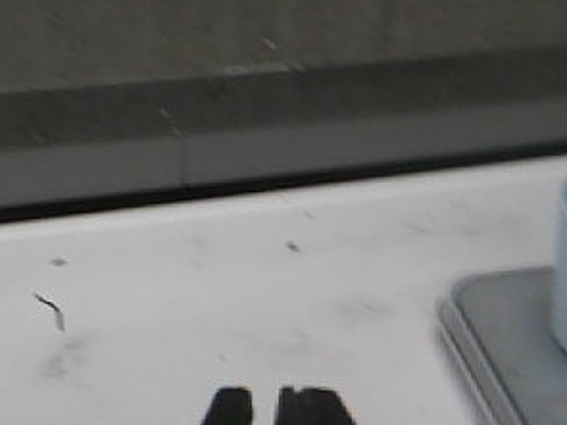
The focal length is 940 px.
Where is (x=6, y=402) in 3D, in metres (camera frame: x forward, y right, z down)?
(0.490, -0.144, 0.099)

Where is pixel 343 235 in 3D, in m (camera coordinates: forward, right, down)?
(0.617, 0.039, 0.015)

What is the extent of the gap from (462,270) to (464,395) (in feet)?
0.354

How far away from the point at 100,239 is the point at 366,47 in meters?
0.217

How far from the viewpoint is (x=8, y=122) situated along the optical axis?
577 millimetres

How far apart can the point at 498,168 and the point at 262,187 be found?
174 mm

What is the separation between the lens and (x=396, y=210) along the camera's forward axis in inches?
25.28

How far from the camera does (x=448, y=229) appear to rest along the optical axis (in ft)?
2.056

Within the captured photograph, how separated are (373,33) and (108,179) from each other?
0.201 meters

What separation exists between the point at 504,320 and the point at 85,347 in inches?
9.08

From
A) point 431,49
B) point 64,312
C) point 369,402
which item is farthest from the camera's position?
point 431,49

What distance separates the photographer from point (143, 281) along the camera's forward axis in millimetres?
573

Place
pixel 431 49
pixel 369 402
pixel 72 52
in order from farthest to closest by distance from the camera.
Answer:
pixel 431 49 > pixel 72 52 > pixel 369 402

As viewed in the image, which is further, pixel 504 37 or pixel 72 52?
pixel 504 37

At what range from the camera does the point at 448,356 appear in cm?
53.0

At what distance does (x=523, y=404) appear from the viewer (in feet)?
1.483

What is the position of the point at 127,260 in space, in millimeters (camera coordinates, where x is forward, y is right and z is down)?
(589, -98, 30)

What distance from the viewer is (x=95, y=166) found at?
0.615 m

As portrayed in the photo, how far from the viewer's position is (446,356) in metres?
0.530

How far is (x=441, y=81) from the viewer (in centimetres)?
63.5

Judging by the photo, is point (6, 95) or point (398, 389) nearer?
point (398, 389)

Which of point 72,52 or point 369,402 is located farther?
point 72,52

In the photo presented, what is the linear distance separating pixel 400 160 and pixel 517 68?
10.1cm
